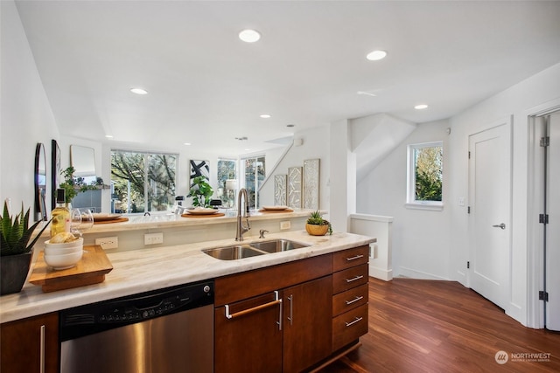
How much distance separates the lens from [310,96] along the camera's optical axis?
312cm

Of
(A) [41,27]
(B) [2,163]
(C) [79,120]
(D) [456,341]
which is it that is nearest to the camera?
(B) [2,163]

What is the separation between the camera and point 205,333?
1.38 m

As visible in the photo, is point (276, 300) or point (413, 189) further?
point (413, 189)

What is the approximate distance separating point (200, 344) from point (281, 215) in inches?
53.3

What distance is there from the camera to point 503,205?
2.99 meters

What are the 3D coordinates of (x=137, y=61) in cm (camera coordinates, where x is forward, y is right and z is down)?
(226, -119, -105)

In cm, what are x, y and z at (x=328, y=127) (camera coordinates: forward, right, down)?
(458, 83, -102)

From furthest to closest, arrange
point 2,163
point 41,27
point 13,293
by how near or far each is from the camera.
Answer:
point 41,27
point 2,163
point 13,293

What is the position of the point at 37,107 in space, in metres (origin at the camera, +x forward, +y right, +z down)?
(2.43, -2.20, -0.71)

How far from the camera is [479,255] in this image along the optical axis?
3422 mm

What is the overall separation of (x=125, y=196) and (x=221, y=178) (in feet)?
9.15

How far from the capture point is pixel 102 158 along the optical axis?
6539 mm

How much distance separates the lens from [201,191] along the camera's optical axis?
773cm

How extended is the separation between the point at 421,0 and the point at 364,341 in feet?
8.41

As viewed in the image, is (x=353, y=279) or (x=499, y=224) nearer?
(x=353, y=279)

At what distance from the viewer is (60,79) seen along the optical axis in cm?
263

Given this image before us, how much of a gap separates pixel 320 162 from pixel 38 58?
3.73 meters

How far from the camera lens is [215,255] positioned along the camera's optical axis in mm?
1961

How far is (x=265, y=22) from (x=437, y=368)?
276 centimetres

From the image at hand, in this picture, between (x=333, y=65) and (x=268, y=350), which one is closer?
(x=268, y=350)

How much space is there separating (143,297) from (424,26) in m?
2.26

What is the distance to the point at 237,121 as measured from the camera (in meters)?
4.37
